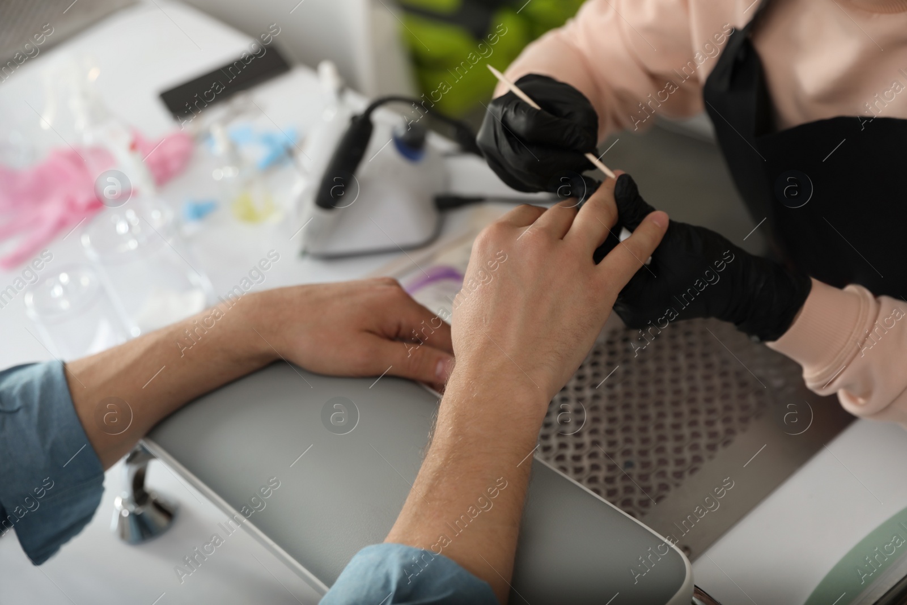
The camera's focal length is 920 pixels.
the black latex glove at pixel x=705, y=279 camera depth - 73.5 cm
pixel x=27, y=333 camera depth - 96.3 cm
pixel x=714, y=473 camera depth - 76.2 cm
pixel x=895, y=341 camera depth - 74.4 cm
